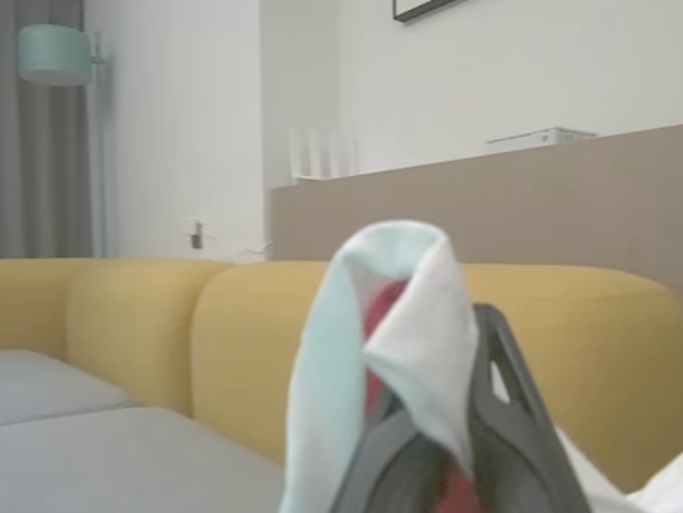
| point (181,23) depth (from camera) | 2.4 metres. |
| camera depth of point (165,468) | 1.0 metres. |
| point (101,58) depth from viewpoint | 3.3 metres. |
| sensor-to-point (421,188) distance | 1.3 metres. |
